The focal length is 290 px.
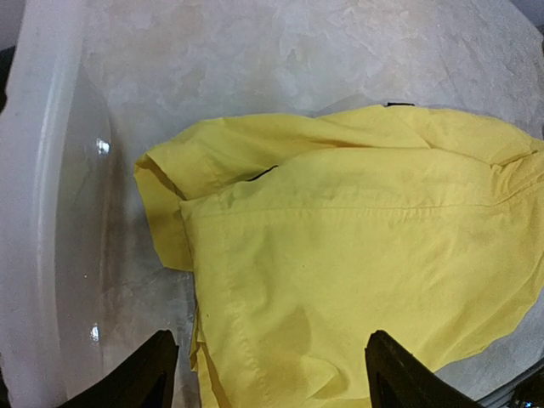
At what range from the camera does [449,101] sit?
0.849ft

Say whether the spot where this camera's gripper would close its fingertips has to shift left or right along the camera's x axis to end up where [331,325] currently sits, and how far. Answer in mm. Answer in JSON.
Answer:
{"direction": "right", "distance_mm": 39}

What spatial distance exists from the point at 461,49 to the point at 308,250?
0.317 metres

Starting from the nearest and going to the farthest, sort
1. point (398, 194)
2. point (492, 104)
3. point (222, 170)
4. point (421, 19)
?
point (222, 170) < point (398, 194) < point (421, 19) < point (492, 104)

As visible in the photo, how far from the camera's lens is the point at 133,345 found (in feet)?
0.608

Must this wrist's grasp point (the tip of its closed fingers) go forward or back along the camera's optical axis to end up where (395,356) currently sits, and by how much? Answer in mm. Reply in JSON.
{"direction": "back", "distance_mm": 21}

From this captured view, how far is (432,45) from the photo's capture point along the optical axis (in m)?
0.255

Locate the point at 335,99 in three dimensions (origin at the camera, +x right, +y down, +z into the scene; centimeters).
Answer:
(5.3, -8.2, 22.4)

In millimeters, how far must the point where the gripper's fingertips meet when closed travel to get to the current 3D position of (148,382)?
43

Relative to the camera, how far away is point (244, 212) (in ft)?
0.500

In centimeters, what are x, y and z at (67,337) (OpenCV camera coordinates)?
(-15.8, 10.8, 17.1)

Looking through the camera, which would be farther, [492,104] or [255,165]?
[492,104]

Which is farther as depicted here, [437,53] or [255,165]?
[437,53]

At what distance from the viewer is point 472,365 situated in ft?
0.934

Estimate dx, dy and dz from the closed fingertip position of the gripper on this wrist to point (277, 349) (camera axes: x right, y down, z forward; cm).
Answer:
(0.4, 2.9, 5.1)

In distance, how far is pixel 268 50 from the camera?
209 mm

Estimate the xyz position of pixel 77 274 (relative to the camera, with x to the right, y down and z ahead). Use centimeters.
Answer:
(-14.0, 5.5, 17.5)

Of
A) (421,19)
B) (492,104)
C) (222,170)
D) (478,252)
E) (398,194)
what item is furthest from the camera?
(492,104)

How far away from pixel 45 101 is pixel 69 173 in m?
0.063

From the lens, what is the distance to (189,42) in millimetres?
194

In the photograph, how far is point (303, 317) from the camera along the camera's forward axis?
15.7 cm

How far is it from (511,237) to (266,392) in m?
0.296

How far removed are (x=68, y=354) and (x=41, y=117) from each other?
186 millimetres

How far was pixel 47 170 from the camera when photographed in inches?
6.62

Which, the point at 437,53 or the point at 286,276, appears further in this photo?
the point at 437,53

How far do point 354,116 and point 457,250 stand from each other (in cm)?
15.2

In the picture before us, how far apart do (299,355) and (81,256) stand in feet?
0.535
